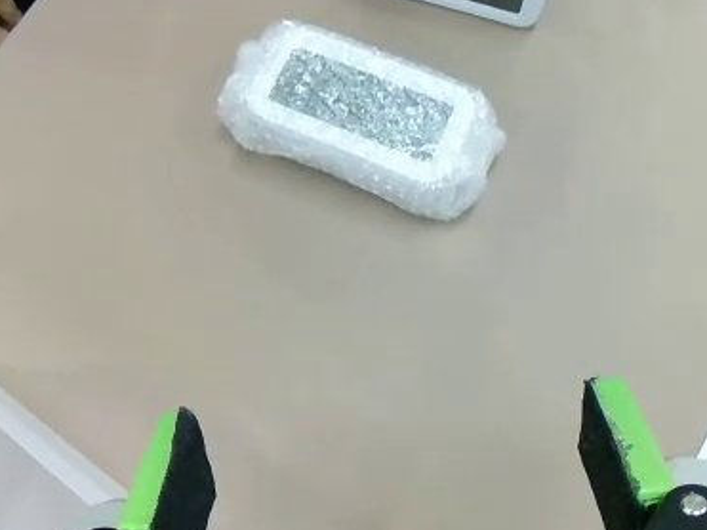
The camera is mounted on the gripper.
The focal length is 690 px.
Work out how far the spot at (288, 468) is from the camera's viewpoint. Round it. Write numbers in words.
forty-two centimetres
Find the real distance, not the image one, between the spot at (606, 355) and the spot at (603, 399). Round it. Write numbers in words.
thirty-one centimetres
please estimate depth for the spot at (606, 355)
Round it. Write numbers in words.
forty-two centimetres
Do you think the spot at (311, 229) or the spot at (635, 456) is closer to the camera?
the spot at (635, 456)
Guess how far the spot at (603, 399) is from the lens. Round it. Write numbers in words.
thirteen centimetres
Please tell me whether the spot at (153, 403) or the spot at (161, 464) is farther from the camera.
the spot at (153, 403)
